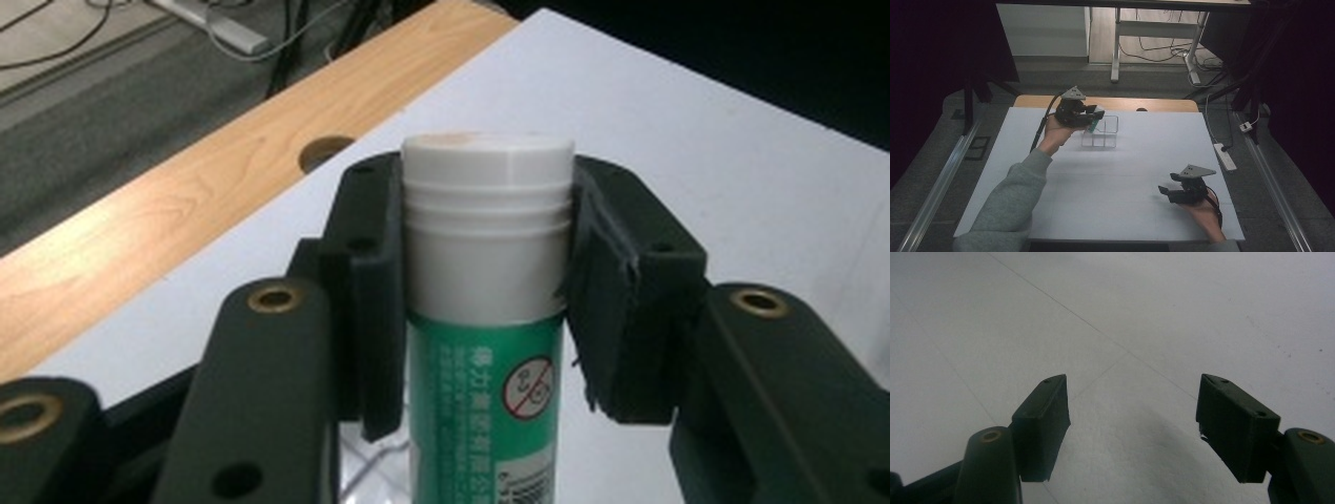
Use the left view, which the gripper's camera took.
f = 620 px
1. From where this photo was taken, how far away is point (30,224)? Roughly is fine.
About 46 in
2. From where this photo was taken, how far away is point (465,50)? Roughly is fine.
About 21 in
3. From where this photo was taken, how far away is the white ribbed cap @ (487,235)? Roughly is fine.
About 3 in
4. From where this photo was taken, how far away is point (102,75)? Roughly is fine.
About 58 in
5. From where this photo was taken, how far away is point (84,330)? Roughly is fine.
About 13 in
